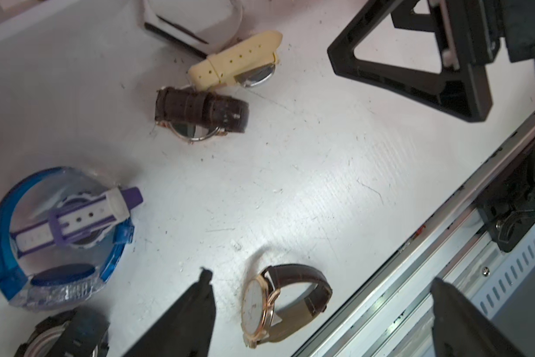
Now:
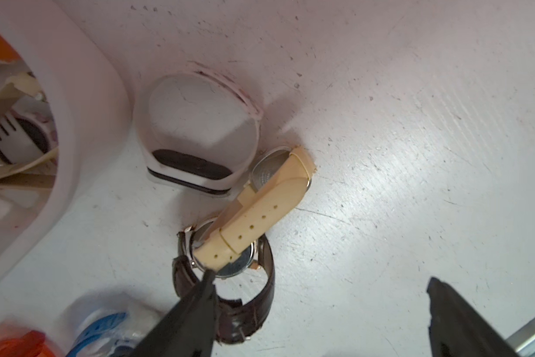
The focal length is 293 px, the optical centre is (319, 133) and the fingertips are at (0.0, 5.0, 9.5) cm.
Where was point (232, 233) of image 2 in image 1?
[225, 57]
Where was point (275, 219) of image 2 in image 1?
[258, 56]
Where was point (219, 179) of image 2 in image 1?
[207, 44]
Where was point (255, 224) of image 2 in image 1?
[243, 54]
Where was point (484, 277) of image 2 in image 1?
[394, 176]
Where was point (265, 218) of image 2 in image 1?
[251, 52]
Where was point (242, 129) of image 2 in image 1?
[225, 22]
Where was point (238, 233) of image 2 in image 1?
[230, 58]
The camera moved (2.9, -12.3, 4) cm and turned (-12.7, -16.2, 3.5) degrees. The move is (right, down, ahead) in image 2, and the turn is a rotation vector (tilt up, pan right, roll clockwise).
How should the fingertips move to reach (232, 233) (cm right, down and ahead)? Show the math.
Match in image 1: (225, 57)
Lens distortion: small
Without the rotation = (225, 57) rotated by (12.7, 16.2, -3.5) degrees = (301, -8)
Parallax in y = -8 - 233 = -241 px
Pixels from centre = -8 - 133 = -141 px
Depth = (focal length * move down - pixels from centre * move ahead) / parallax = (293 * (-12.3) - (-141) * 4) / (-241) = (-3603.9 - (-564)) / (-241) = -3039.9 / (-241) = 12.6 cm
Right of the camera: about -3.7 cm
Down from the camera: about 4.0 cm
Offset = (right, down, depth) - fingertips = (-3.7, 4.0, 12.6) - (0.0, 5.0, 9.5) = (-3.7, -1.0, 3.1) cm
Is that point where the fingertips would close? no
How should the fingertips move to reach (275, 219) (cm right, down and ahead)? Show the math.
Match in image 1: (258, 56)
Lens distortion: small
Without the rotation = (258, 56) rotated by (12.7, 16.2, -3.5) degrees = (333, -15)
Parallax in y = -15 - 219 = -234 px
Pixels from centre = -15 - 133 = -148 px
Depth = (focal length * move down - pixels from centre * move ahead) / parallax = (293 * (-12.3) - (-148) * 4) / (-234) = (-3603.9 - (-592)) / (-234) = -3011.9 / (-234) = 12.9 cm
Right of the camera: about -1.9 cm
Down from the camera: about 3.5 cm
Offset = (right, down, depth) - fingertips = (-1.9, 3.5, 12.9) - (0.0, 5.0, 9.5) = (-1.9, -1.5, 3.4) cm
Is that point where the fingertips would close? no
